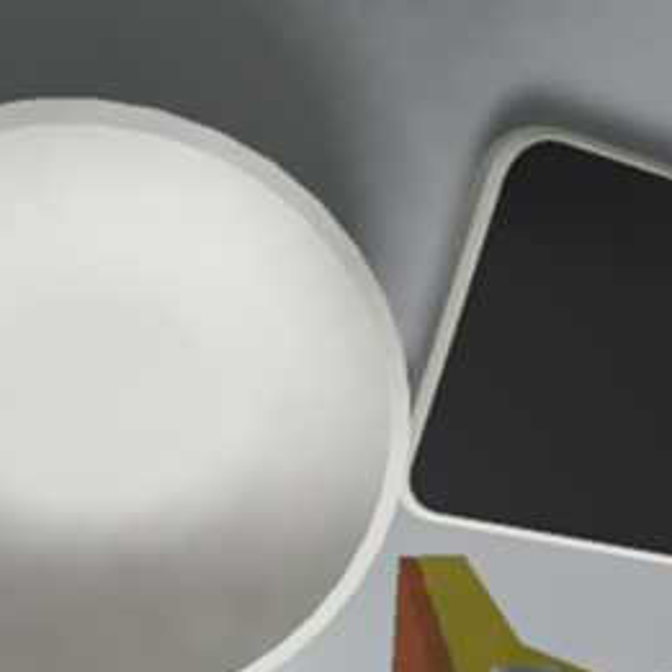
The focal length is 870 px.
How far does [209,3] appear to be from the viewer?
5.56 inches

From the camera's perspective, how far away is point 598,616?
18.6 cm

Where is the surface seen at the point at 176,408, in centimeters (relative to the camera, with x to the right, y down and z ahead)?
(-2.8, 1.3, 14.8)

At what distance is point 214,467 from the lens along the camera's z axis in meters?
0.152

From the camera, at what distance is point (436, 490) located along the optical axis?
0.160 meters

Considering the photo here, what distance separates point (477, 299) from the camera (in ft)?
0.505

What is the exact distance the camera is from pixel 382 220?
0.155 meters

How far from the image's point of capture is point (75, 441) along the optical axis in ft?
0.474

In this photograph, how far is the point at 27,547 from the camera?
144 millimetres

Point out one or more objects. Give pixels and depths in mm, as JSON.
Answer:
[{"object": "bowl", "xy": [68, 415], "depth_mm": 143}]
